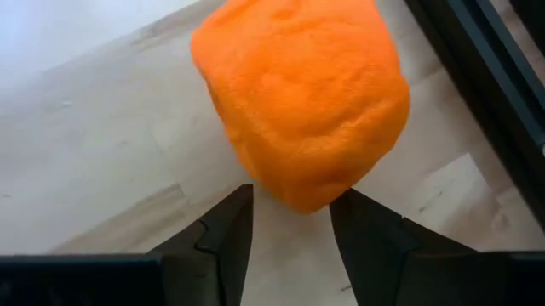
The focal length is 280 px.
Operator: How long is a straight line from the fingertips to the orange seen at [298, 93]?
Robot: 5.1 cm.
